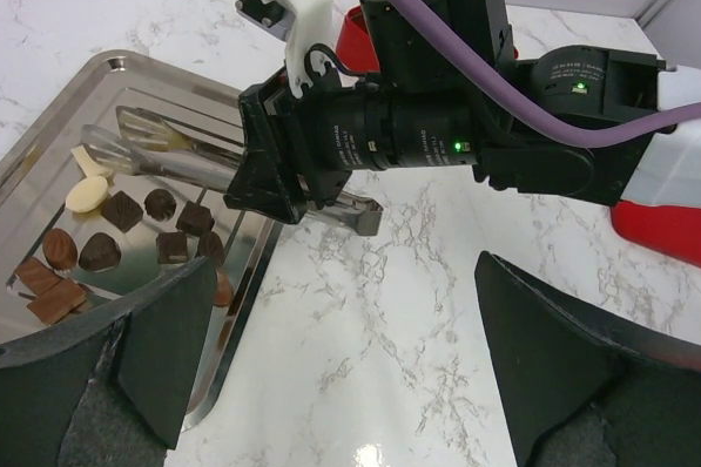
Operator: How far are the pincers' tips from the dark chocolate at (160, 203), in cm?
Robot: Roughly 33.2 cm
